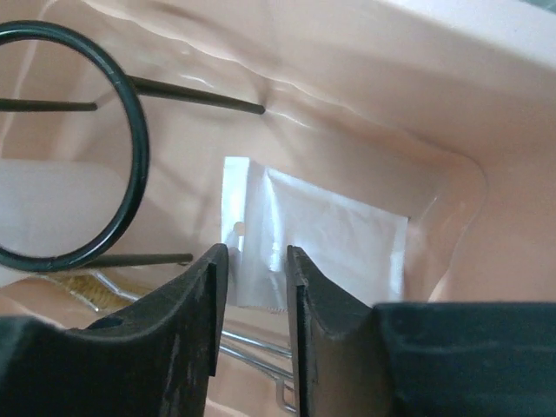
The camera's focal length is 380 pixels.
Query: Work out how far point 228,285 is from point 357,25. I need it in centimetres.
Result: Roughly 10.4 centimetres.
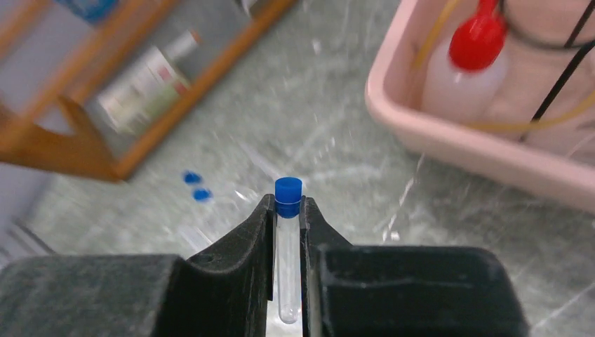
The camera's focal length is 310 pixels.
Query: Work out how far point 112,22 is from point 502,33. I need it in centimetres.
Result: Roughly 33.8 centimetres.
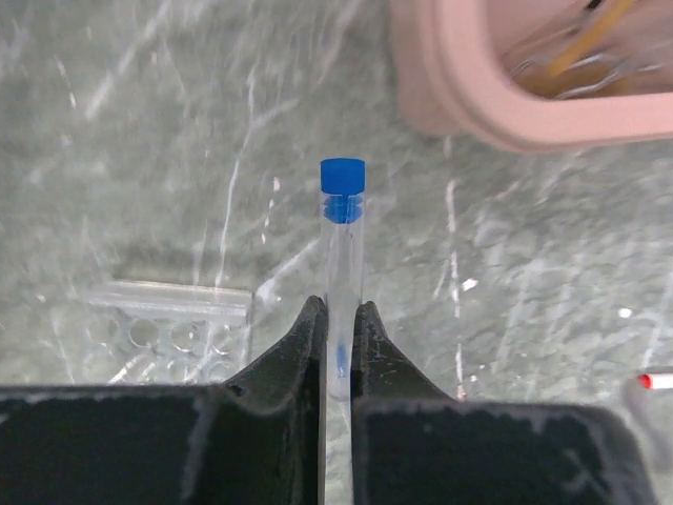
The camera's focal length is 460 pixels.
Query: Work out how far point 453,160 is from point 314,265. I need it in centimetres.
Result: Roughly 10.2 centimetres.
